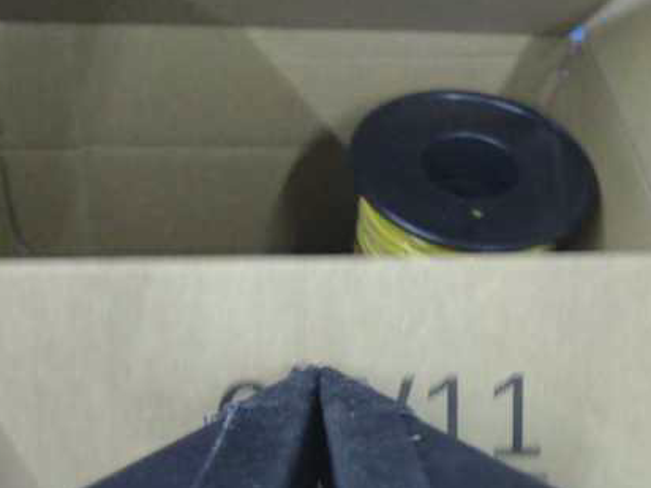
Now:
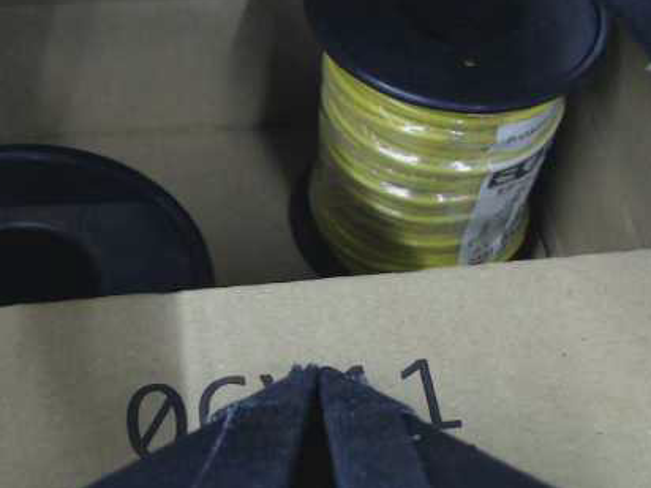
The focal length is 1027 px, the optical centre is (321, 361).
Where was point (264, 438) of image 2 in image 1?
on the gripper
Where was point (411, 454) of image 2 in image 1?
on the gripper
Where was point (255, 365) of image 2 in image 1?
hidden
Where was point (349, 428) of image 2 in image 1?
on the gripper
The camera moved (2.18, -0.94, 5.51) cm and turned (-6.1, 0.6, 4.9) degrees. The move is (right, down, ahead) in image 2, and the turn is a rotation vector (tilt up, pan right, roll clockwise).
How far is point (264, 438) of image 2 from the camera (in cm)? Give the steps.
Match in image 1: it moves with the camera, so can't triangulate
Estimated depth ≈ 12.1 cm
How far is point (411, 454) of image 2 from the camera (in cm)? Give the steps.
Match in image 1: it moves with the camera, so can't triangulate
Estimated depth ≈ 11.5 cm
